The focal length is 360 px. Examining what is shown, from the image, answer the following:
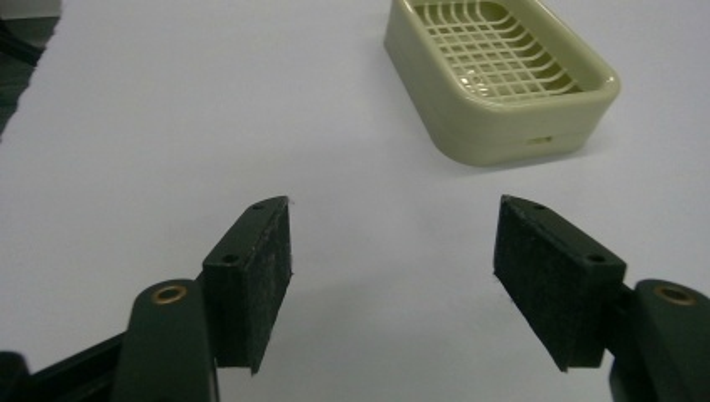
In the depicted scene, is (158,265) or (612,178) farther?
(612,178)

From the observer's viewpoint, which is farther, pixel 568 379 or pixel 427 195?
pixel 427 195

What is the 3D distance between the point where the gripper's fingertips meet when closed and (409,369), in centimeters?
5.1

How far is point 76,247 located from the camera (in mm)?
143

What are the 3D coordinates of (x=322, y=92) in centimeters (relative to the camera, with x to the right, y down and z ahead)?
(-1.8, -6.1, 20.3)

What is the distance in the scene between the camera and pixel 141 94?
0.197 metres

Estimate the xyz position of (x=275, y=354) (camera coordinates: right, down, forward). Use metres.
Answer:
(-0.027, 0.052, 0.123)

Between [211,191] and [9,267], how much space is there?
0.077m

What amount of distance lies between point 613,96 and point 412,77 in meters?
0.095

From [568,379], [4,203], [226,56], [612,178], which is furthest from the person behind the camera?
[226,56]

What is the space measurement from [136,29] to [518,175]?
0.248 m

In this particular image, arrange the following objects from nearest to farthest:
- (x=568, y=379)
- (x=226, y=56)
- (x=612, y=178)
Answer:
(x=568, y=379), (x=612, y=178), (x=226, y=56)

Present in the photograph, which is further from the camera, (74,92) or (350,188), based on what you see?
(74,92)

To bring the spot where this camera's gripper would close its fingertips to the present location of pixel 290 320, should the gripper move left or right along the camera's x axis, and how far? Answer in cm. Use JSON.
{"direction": "left", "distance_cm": 3.3}

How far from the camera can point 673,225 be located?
0.528 ft

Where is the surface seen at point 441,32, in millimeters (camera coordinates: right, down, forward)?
(51, -100, 215)

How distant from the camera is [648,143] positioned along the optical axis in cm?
19.1

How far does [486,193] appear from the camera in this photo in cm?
16.7

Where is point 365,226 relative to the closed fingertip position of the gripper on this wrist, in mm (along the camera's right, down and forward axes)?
(-5, 3, 40)

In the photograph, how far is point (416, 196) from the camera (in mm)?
164

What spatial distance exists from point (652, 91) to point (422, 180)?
0.164m

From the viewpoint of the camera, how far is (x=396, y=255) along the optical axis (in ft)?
0.481

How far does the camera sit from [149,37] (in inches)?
8.97

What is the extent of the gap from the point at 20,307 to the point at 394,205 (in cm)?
14.5

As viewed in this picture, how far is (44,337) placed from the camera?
0.123 m

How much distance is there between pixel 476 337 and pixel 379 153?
93 mm

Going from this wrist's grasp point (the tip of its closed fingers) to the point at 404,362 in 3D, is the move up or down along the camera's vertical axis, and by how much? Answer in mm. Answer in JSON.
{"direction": "down", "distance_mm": 47}
